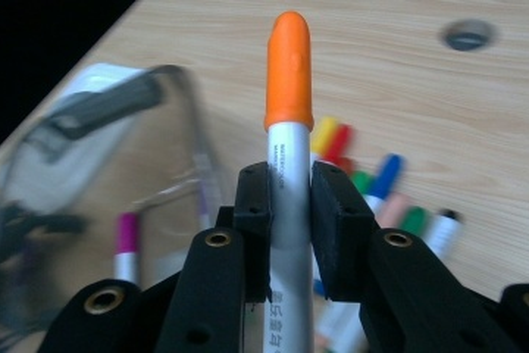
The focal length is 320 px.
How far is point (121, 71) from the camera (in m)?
0.490
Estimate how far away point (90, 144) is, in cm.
43.1
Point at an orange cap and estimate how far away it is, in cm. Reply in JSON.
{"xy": [288, 72], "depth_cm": 11.4}
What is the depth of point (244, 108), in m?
0.378
